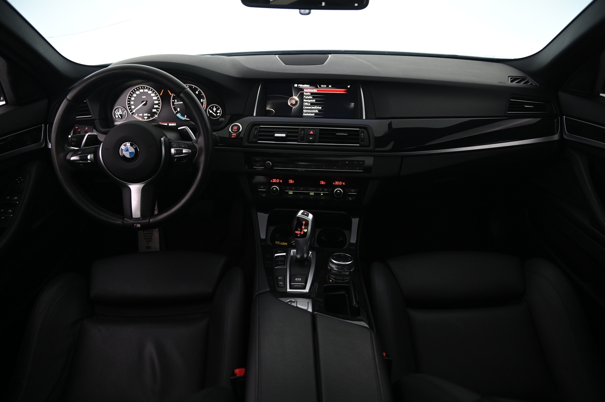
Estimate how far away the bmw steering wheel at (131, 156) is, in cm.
95.2
